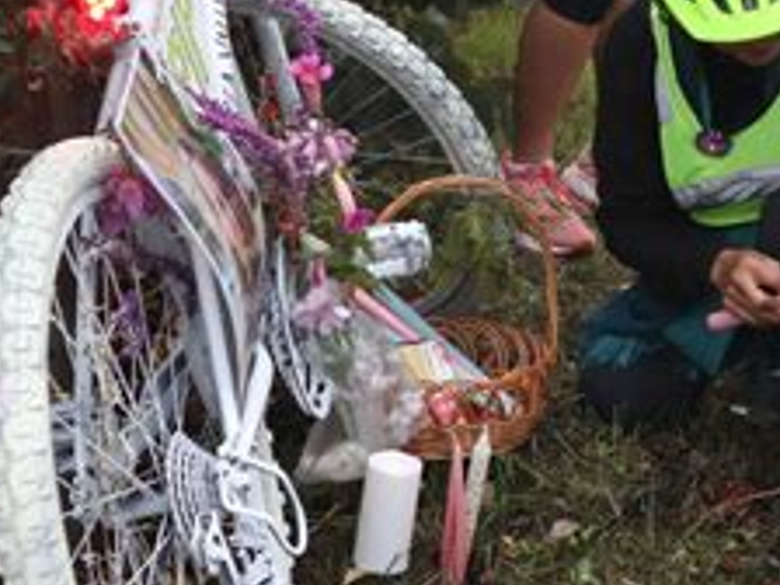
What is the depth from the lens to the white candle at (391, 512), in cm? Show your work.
Edges: (398, 450), (377, 575)
Physical size across the line of sight ≈ 18.6 cm
Apparent size = √((398 - 377)² + (575 - 450)²) = 127 px
Focal length ≈ 1870 px
Distance from the camera = focal length · physical size / apparent size = 1870 · 18.6 / 127 = 273.9 cm
